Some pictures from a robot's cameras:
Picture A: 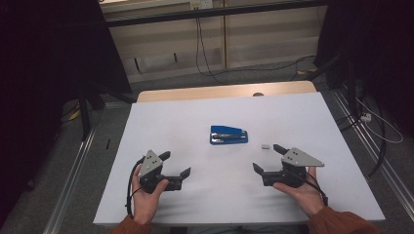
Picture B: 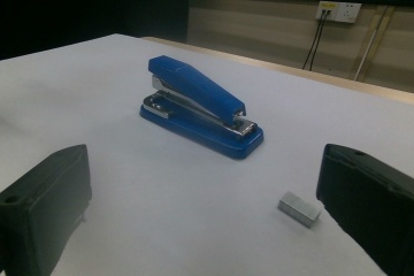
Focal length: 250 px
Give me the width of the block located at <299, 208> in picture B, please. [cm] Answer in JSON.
{"value_cm": 1.4}
